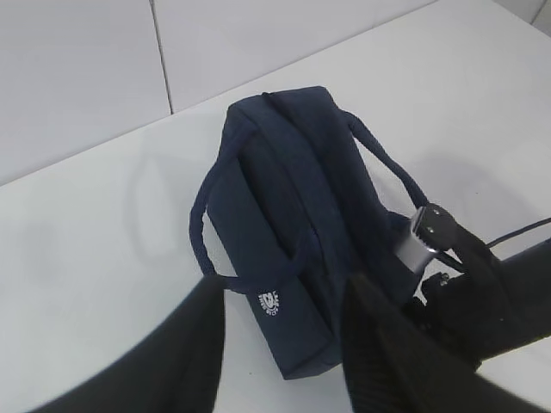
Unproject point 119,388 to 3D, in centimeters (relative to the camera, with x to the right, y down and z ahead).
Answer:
(-2.5, 3.1, 6.8)

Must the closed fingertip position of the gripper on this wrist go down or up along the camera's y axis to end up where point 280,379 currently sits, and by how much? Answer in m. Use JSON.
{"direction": "down", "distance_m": 0.146}

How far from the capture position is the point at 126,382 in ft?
0.228

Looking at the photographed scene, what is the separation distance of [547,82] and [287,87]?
43.2 cm

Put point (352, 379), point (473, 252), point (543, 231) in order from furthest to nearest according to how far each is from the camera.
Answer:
1. point (543, 231)
2. point (473, 252)
3. point (352, 379)

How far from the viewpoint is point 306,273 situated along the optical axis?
1.057 feet

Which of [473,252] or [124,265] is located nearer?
[473,252]

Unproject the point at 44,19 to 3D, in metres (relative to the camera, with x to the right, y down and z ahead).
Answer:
(-0.212, -0.159, 0.391)

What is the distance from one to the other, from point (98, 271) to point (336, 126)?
29.7 centimetres

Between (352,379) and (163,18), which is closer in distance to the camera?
(352,379)

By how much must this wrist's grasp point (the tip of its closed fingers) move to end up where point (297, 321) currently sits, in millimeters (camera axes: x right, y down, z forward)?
(15, 68, 221)

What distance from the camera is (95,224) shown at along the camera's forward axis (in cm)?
49.0

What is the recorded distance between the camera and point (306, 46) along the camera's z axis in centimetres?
66.6

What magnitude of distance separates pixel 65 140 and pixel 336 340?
1.300ft

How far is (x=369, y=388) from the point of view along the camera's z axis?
9.2 cm

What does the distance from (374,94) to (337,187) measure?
0.360 m

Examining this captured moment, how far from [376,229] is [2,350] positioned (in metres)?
0.370

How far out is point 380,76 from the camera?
67.8 cm

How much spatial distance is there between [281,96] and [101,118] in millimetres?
254

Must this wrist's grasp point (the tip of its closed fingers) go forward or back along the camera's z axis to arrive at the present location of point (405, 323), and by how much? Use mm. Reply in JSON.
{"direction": "back", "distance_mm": 29}

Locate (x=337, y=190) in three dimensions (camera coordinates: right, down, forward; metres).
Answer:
(0.050, -0.002, 0.339)

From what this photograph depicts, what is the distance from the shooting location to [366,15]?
27.72 inches

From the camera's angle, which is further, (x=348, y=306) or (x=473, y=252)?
(x=473, y=252)

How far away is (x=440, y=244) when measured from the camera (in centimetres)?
29.5

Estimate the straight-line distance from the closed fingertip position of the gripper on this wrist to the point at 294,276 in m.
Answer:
0.213

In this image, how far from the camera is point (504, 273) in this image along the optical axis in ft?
0.980

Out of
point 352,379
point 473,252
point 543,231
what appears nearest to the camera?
point 352,379
